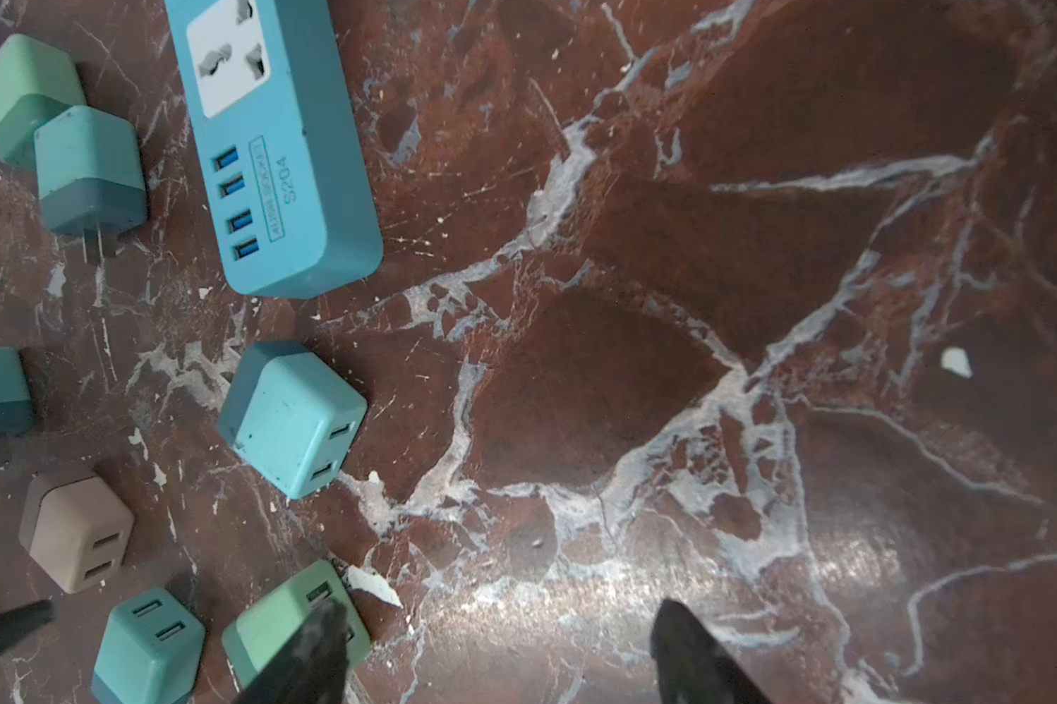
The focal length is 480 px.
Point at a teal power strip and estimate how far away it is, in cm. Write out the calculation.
Pixel: (274, 142)
Endpoints: (190, 119), (346, 85)
Size in the image = √((346 - 190)² + (119 - 85)²) = 160 px
True size ≈ 5.7 cm
Distance from the camera = focal length · true size / size in the image = 480 · 5.7 / 160 = 17.1 cm
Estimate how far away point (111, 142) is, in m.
0.22
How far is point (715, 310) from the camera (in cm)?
14.1
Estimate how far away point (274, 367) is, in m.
0.17
